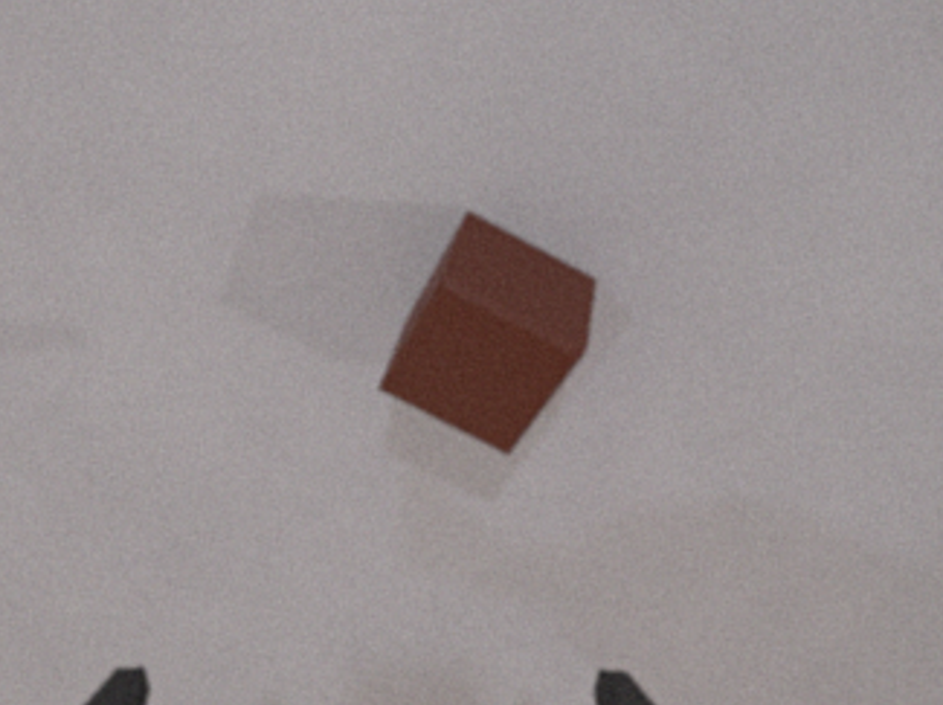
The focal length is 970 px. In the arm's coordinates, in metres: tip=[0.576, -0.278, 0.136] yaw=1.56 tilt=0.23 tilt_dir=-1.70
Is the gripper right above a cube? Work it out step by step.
Cube: pixel (491, 335)
Going straight down, the gripper lands at: (468, 356)
Gap right in the picture: about 0.008 m
Gap up in the picture: about 0.024 m
Picture right, in the arm's axes = (cos(yaw), sin(yaw)) = (cos(1.56), sin(1.56)) = (0.011, 1.000)
Picture up, in the arm's axes = (-sin(yaw), cos(yaw)) = (-1.000, 0.011)
Move = gap right * picture right + gap up * picture up = 0.008 * (0.011, 1.000) + 0.024 * (-1.000, 0.011) = (-0.024, 0.008) m
Target = tip + move = (0.576, -0.278) + (-0.024, 0.008) = (0.552, -0.270) m
Distance to move = sqrt((-0.024)^2 + 0.008^2) = 0.025 m
Lined up (within 0.02 m)? 0.025 >= 0.02, so no
